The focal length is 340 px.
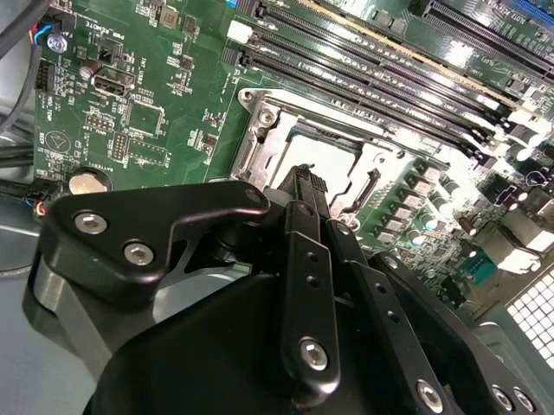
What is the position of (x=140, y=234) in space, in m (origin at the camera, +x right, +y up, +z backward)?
(-0.031, -0.007, -0.077)

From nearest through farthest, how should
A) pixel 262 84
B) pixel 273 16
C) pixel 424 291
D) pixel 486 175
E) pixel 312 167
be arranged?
pixel 424 291 < pixel 273 16 < pixel 262 84 < pixel 312 167 < pixel 486 175

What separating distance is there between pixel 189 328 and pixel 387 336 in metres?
0.044

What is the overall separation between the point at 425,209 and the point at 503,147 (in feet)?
0.199

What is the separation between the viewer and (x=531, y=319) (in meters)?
0.216

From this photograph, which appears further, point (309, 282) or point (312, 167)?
point (312, 167)

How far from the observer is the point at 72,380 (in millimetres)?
152

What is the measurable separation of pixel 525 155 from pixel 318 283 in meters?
0.180

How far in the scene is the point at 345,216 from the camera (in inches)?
8.41

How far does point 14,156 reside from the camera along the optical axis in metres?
0.191

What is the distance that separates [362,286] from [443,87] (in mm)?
131

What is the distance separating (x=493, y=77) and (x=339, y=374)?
17.9cm

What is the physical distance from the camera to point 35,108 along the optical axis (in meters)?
0.167

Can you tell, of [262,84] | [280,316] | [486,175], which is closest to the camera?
[280,316]

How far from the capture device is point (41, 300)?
7.4 centimetres

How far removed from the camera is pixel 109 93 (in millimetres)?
166

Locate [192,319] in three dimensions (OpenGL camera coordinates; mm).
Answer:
(-17, -23, -69)

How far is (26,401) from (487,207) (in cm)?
27.2

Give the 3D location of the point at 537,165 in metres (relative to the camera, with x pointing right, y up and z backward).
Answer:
(0.155, 0.023, -0.201)

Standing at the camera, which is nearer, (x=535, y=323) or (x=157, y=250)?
(x=157, y=250)

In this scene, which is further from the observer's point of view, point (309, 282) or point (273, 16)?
point (273, 16)

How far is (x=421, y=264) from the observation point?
0.836 feet

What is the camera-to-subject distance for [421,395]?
0.065 meters
